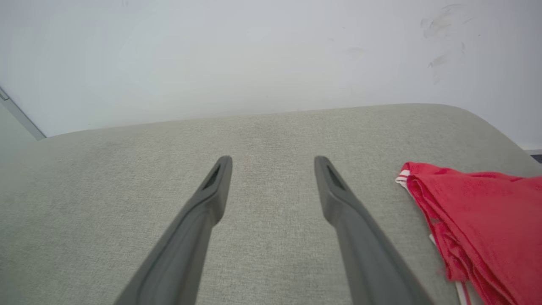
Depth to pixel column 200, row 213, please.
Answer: Pixel column 200, row 213 is at a depth of 7.2 cm.
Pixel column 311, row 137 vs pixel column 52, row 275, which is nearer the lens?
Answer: From the camera's viewpoint, the closer of pixel column 311, row 137 and pixel column 52, row 275 is pixel column 52, row 275.
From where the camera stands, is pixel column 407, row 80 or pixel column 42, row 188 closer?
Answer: From the camera's viewpoint, the closer of pixel column 407, row 80 and pixel column 42, row 188 is pixel column 42, row 188.
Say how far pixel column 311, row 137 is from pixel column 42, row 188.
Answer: The distance separating pixel column 311, row 137 and pixel column 42, row 188 is roughly 46.0 cm.
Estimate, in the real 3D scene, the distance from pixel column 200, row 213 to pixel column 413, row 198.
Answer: The actual distance between pixel column 200, row 213 and pixel column 413, row 198 is close to 23.8 cm.
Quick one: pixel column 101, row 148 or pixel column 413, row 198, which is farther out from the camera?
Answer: Between pixel column 413, row 198 and pixel column 101, row 148, the greater distance from the camera belongs to pixel column 101, row 148.
